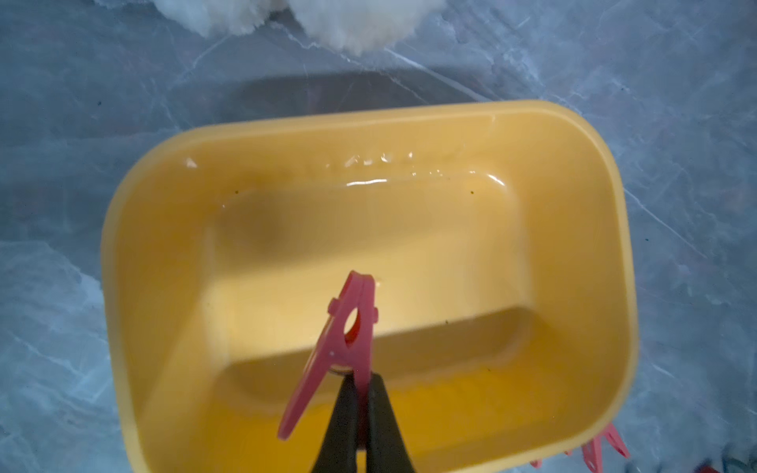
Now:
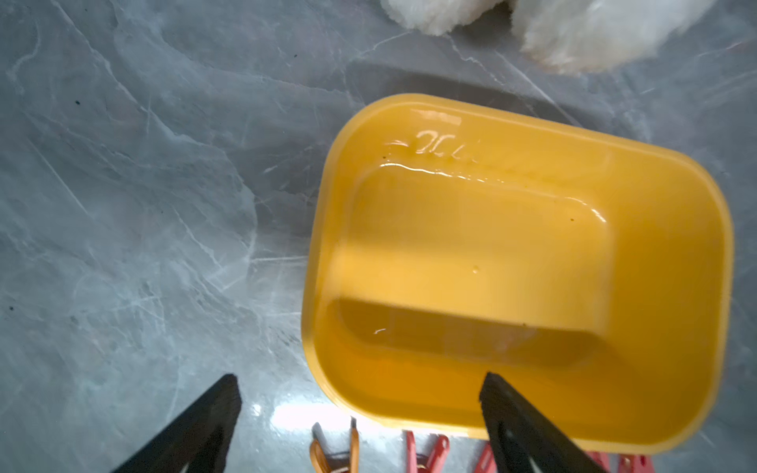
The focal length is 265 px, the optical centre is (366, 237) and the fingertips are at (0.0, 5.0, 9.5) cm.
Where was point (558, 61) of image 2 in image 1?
[343, 41]
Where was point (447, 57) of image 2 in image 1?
[285, 51]
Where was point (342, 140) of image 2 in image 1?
[116, 209]
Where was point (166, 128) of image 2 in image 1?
out of view
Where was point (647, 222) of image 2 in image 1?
[541, 177]
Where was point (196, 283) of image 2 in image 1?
[60, 403]
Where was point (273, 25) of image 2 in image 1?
[60, 74]
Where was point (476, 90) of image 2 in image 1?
[329, 80]
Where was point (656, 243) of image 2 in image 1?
[553, 199]
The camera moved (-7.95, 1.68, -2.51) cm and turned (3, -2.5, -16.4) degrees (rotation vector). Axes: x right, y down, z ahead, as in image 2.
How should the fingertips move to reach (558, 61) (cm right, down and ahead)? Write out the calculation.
Same point in image 1: (343, 41)
Lens distortion: small
Without the rotation = (343, 41) rotated by (-3, 2.5, 16.4) degrees = (407, 64)
Parallax in x = 407 − 558 = -151 px
Pixels from centre = 407 − 366 = 41 px
Depth = (focal length × move right − pixels from centre × move ahead) ÷ parallax = (265 × (-7.95) − 41 × (-2.51)) ÷ (-151) = (-2106.75 − (-102.91)) ÷ (-151) = -2003.84 ÷ (-151) = 13.3 cm
Right of the camera ≈ 9.7 cm
Down from the camera ≈ -8.3 cm
Offset = (right, down, depth) − fingertips = (9.7, -8.3, 13.3) − (0.0, 5.0, 9.5) = (9.7, -13.3, 3.8) cm
Between the fingers? no
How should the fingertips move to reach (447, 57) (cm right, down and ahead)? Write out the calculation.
Same point in image 1: (285, 51)
Lens distortion: small
Without the rotation = (285, 51) rotated by (-3, 2.5, 16.4) degrees = (351, 59)
Parallax in x = 351 − 447 = -96 px
Pixels from centre = 351 − 366 = -15 px
Depth = (focal length × move right − pixels from centre × move ahead) ÷ parallax = (265 × (-7.95) − (-15) × (-2.51)) ÷ (-96) = (-2106.75 − 37.65) ÷ (-96) = -2144.4 ÷ (-96) = 22.3 cm
Right of the camera ≈ 6.8 cm
Down from the camera ≈ -14.2 cm
Offset = (right, down, depth) − fingertips = (6.8, -14.2, 22.3) − (0.0, 5.0, 9.5) = (6.8, -19.2, 12.8) cm
Between the fingers? no
